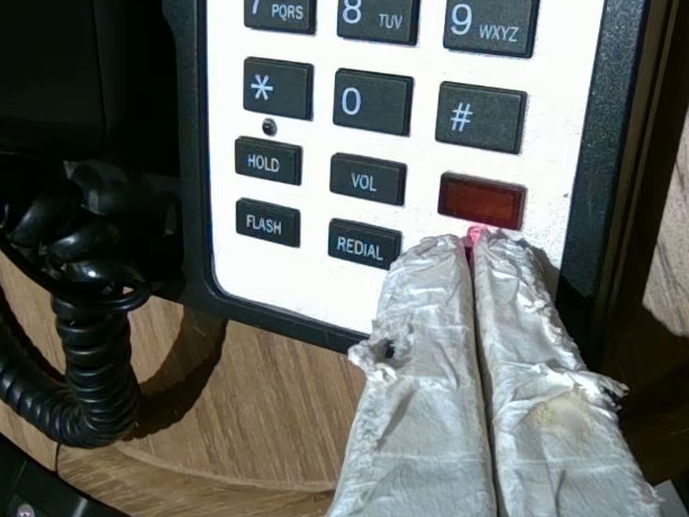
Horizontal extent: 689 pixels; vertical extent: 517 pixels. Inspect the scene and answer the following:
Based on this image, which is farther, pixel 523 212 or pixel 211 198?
pixel 211 198

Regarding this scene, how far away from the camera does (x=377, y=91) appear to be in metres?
0.130

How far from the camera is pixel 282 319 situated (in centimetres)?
15.5

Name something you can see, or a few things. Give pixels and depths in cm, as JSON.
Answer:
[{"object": "red button", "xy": [482, 199], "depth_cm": 12.5}]

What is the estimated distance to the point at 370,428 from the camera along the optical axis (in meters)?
0.085

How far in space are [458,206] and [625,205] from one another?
29 millimetres

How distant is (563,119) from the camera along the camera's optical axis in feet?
0.377

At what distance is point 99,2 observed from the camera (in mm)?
142

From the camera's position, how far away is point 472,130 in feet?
0.402

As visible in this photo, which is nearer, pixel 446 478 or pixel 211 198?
pixel 446 478

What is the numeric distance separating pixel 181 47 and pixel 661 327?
0.113 m

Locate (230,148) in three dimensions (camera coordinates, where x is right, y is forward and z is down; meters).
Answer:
(-0.023, 0.152, -0.022)

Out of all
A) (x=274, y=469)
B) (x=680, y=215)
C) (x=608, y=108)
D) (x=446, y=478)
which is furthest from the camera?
(x=274, y=469)

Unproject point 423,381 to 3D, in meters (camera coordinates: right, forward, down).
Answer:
(0.010, 0.091, 0.016)

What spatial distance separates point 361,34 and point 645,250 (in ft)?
0.237

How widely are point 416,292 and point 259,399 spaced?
0.345 ft

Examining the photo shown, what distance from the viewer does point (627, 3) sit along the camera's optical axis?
106 millimetres

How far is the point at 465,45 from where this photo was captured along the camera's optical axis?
119mm
